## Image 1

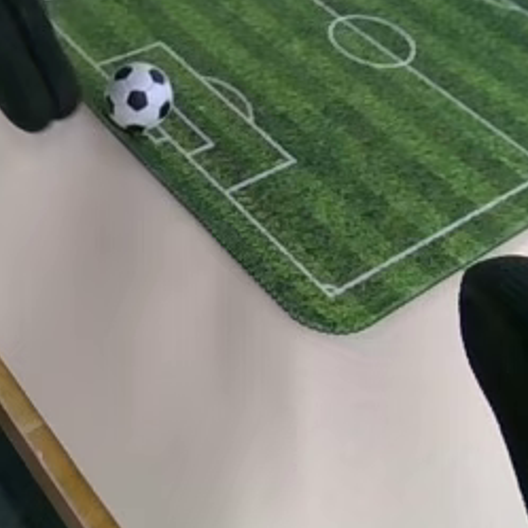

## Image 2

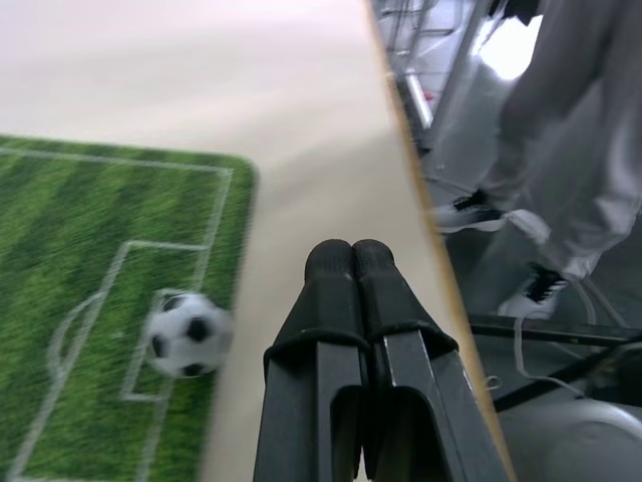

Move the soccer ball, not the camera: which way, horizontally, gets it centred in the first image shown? right
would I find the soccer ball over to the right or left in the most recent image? left
